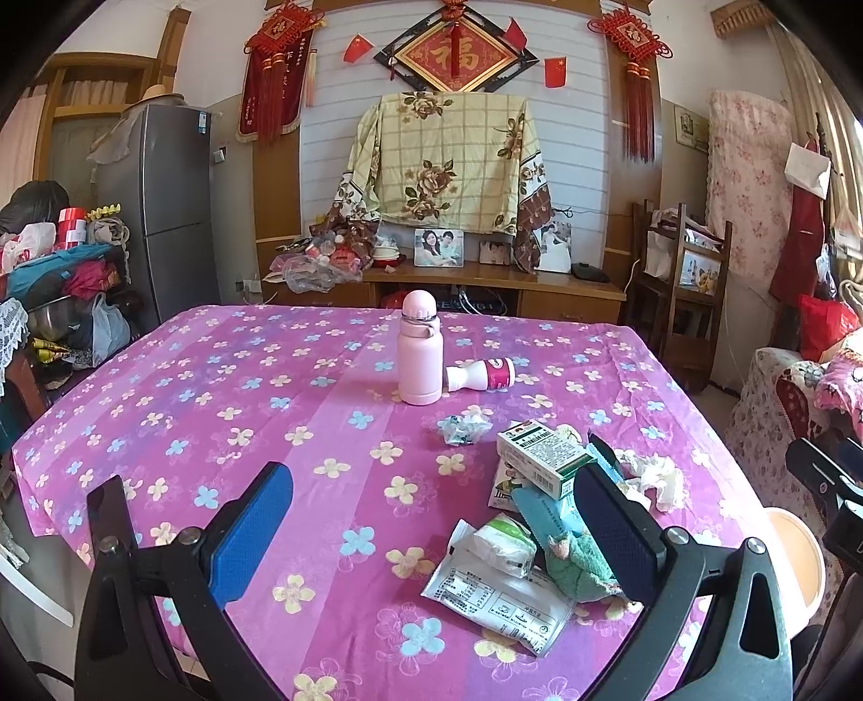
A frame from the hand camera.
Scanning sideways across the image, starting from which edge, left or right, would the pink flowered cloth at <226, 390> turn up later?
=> Right
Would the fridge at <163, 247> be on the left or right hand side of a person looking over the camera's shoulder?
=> Left
